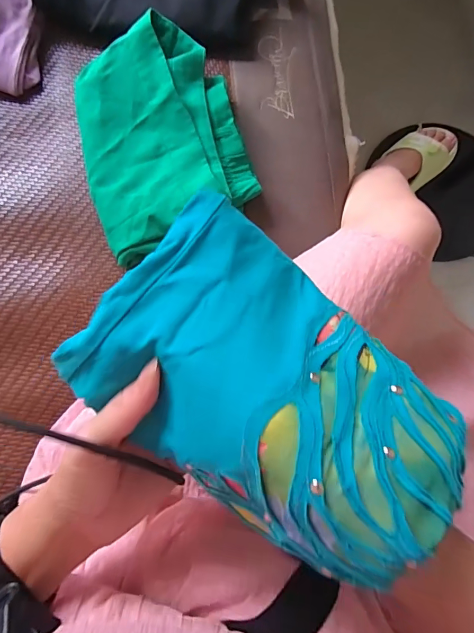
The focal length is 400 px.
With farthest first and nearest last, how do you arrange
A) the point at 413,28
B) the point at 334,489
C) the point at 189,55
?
1. the point at 413,28
2. the point at 189,55
3. the point at 334,489

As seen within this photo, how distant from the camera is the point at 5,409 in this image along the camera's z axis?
1.427 ft

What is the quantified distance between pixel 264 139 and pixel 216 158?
0.07m

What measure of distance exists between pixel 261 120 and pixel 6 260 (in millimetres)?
344

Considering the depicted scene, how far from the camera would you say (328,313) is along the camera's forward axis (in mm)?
241

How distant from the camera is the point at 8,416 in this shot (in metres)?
0.43

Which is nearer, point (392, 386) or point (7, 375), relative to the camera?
point (392, 386)

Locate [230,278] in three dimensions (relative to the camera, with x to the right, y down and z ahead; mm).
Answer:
(-4, -22, 218)

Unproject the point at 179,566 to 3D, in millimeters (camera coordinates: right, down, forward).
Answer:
(-40, 166, 285)

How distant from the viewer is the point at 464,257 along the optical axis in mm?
1019

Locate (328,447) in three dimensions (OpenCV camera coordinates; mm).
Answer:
(43, 61, 201)

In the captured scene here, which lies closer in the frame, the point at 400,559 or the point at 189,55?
the point at 400,559

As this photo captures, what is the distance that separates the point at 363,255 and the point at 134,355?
25.7 centimetres

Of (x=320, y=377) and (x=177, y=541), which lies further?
(x=177, y=541)

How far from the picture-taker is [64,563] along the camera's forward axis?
0.25 metres

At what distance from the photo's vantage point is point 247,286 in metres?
0.22

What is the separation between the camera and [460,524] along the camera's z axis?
1.396 ft

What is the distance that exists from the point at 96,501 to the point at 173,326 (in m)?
0.12

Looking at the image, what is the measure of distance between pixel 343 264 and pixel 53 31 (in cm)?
45.4

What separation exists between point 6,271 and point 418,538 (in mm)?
452

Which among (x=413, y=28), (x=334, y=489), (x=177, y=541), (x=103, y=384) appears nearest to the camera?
(x=334, y=489)

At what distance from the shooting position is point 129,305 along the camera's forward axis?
0.21 m

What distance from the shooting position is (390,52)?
1.07 metres
